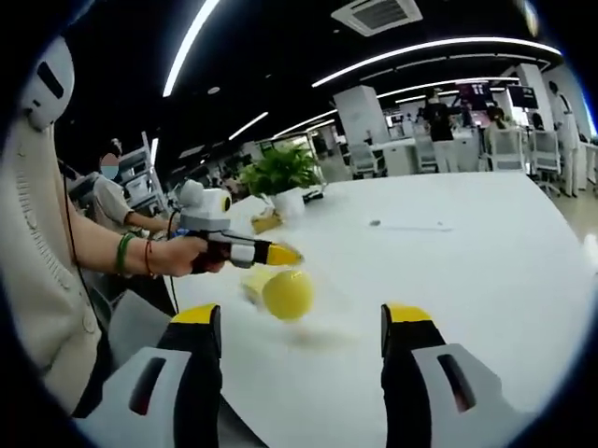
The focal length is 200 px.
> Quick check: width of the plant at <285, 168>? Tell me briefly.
Probably around 18.9 cm.
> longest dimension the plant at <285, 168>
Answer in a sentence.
It's 36.0 cm long.
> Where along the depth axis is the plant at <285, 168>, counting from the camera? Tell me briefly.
About 84.3 cm from the camera.
